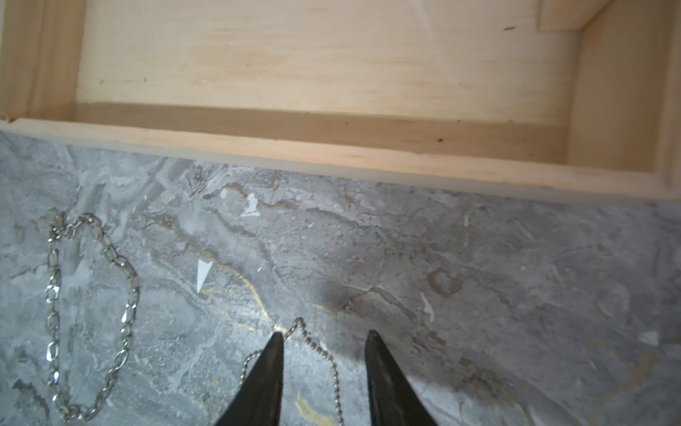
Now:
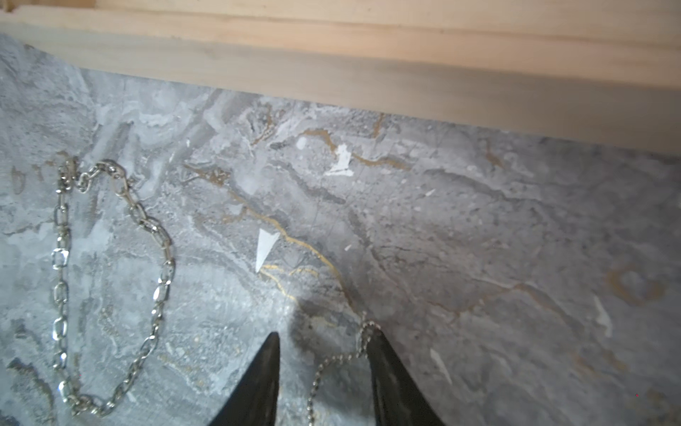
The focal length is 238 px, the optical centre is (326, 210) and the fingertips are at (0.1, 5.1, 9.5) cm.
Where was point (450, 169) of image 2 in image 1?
[322, 208]
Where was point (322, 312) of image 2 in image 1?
[245, 320]
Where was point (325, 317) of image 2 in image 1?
[247, 323]
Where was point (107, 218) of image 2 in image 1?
[88, 258]
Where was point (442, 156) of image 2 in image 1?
[316, 198]
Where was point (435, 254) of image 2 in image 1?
[317, 270]
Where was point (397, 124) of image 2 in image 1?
[285, 177]
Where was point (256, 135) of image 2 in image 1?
[192, 189]
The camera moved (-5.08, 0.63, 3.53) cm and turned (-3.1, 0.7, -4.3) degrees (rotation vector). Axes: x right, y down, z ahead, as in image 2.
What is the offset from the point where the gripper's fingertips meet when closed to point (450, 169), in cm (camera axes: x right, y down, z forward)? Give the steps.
Match in image 1: (322, 208)
Lens distortion: small
Without the rotation = (322, 208) rotated by (3.1, -0.7, 4.3) degrees = (320, 195)
Shift in x = 320 − 450 = -130 px
Pixels from centre = 320 − 326 = -6 px
Depth = (focal length × move right − pixels from centre × move ahead) / shift = (238 × (-5.08) − (-6) × 3.53) / (-130) = (-1209.04 − (-21.18)) / (-130) = -1187.86 / (-130) = 9.1 cm
Right of the camera ≈ 4.8 cm
Down from the camera ≈ -1.4 cm
From the fingertips = (right, down, depth) − fingertips = (4.8, -1.4, 9.1) − (0.1, 5.1, 9.5) = (4.7, -6.5, -0.4) cm
Is that point where the fingertips would close? no
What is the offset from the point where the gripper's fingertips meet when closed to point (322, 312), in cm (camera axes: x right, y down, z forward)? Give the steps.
Match in image 1: (245, 320)
Lens distortion: small
Without the rotation = (245, 320) rotated by (3.1, -0.7, 4.3) degrees = (236, 299)
Shift in x = 236 − 322 = -86 px
Pixels from centre = 236 − 326 = -90 px
Depth = (focal length × move right − pixels from centre × move ahead) / shift = (238 × (-5.08) − (-90) × 3.53) / (-86) = (-1209.04 − (-317.7)) / (-86) = -891.34 / (-86) = 10.4 cm
Right of the camera ≈ -0.2 cm
Down from the camera ≈ 4.2 cm
From the fingertips = (right, down, depth) − fingertips = (-0.2, 4.2, 10.4) − (0.1, 5.1, 9.5) = (-0.3, -0.9, 0.9) cm
Is that point where the fingertips would close? maybe
